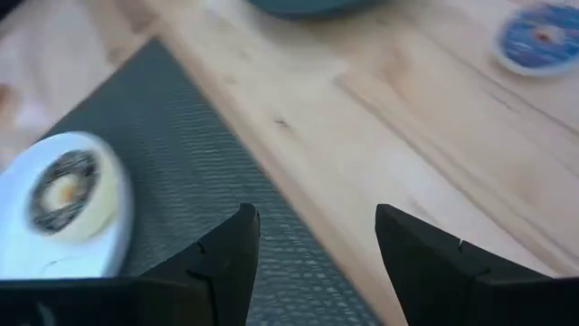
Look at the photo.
so is the white plate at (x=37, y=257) left of the tool tip or what
Yes or no? Yes
From the wrist camera view, is the blue mini donut at (x=537, y=41) on the gripper's left side? Yes or no? No
How far in front of the tool tip does the white plate sit along the gripper's axis, ignoring sideways offset? 5.0 in
How far ahead of the fingertips is the blue mini donut at (x=537, y=41), measured along the gripper's pointing direction? 4.1 in
